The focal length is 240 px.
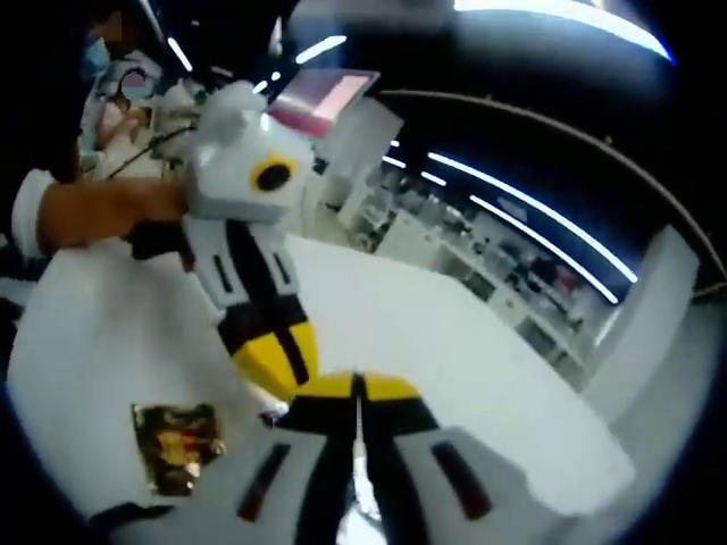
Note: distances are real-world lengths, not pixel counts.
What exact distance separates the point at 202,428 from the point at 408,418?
0.137m

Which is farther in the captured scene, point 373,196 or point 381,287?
point 373,196

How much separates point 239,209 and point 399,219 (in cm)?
286.4

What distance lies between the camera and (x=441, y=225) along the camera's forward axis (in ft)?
15.808

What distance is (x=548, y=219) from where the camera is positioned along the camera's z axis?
134.16 inches

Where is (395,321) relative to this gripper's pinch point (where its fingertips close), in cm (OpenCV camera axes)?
(4.6, 3.2, 25.1)

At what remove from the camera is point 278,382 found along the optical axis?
11.1 cm

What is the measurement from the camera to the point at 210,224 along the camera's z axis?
12.4 cm

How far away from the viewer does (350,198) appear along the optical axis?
12.100 feet

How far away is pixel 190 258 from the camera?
0.360 feet

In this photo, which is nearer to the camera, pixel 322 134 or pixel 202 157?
pixel 202 157

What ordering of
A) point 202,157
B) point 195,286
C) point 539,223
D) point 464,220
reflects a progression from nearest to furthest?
point 202,157, point 195,286, point 539,223, point 464,220

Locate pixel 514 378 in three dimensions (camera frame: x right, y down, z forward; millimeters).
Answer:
(329, 238, 393)

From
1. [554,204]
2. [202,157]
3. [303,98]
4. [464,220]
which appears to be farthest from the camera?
[464,220]

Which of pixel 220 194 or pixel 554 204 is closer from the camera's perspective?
pixel 220 194

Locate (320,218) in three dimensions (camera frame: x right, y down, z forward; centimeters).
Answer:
(-62.4, -78.0, 363.7)

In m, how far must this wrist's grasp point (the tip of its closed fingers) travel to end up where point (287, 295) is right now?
0.073

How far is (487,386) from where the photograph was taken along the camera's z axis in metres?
0.323

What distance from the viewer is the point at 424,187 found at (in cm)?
482.5

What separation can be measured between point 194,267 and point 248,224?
55 mm

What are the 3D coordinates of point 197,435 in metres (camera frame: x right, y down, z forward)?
(-0.105, 0.107, 0.096)

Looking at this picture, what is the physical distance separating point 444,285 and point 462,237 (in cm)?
437.0

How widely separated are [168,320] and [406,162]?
5389 millimetres

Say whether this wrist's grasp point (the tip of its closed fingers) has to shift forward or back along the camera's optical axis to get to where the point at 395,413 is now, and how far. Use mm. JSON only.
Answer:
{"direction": "back", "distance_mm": 58}

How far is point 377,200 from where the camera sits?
3.348 m

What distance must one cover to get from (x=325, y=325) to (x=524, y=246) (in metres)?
4.989

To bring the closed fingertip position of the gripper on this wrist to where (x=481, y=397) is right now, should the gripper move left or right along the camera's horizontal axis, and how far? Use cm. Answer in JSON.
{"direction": "right", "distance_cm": 17.0}
